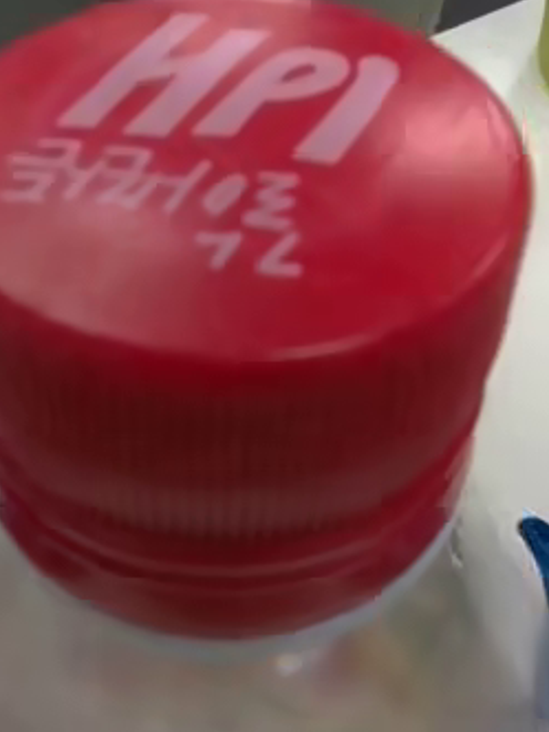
Q1. Distance from camera: which is greater, the surface at 477,58 or the surface at 512,367?
[1] the surface at 512,367 [2] the surface at 477,58
A1. [2]

Q2. Camera distance of the surface at 38,5?
[1] 12.6 cm [2] 23.6 cm
A2. [1]

Q3. Check whether the distance from the camera to the surface at 481,23 is below 35 cm.
[1] No [2] Yes
A3. [1]

Q4. Tell me the distance between the surface at 38,5 and the surface at 481,23.
[1] 63.7 cm [2] 38.9 cm
A4. [2]

Q5. Depth of the surface at 486,69 from the viewer?
[1] 424.0 cm [2] 198.4 cm [3] 92.9 cm [4] 43.5 cm
A5. [4]

Q6. How far apart are the surface at 486,69 and the surface at 477,58 in real space, point to point?
[1] 4.3 cm [2] 2.1 cm [3] 1.0 cm
A6. [3]

